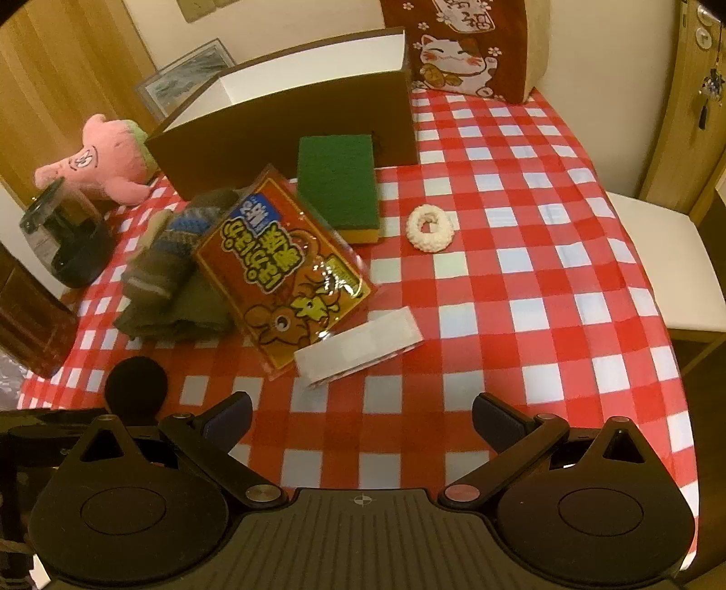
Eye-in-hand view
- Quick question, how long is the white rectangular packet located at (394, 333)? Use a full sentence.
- In the real world, the longest dimension of the white rectangular packet located at (394, 333) is about 3.5 inches.
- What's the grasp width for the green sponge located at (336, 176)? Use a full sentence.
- The green sponge located at (336, 176) measures 2.7 inches across.
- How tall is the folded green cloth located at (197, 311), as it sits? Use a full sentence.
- The folded green cloth located at (197, 311) stands 1.2 inches high.
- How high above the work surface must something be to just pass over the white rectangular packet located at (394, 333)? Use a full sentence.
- Measured up from the work surface, the highest point of the white rectangular packet located at (394, 333) is at 0.6 inches.
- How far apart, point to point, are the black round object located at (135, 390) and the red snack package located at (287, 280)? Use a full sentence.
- The estimated distance from the red snack package located at (287, 280) to the black round object located at (135, 390) is 7.3 inches.
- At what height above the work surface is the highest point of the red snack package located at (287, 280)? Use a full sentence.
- The top of the red snack package located at (287, 280) is 2.7 inches above the work surface.
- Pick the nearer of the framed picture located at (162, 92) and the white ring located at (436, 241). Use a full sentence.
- Between the framed picture located at (162, 92) and the white ring located at (436, 241), the lens is nearest to the white ring.
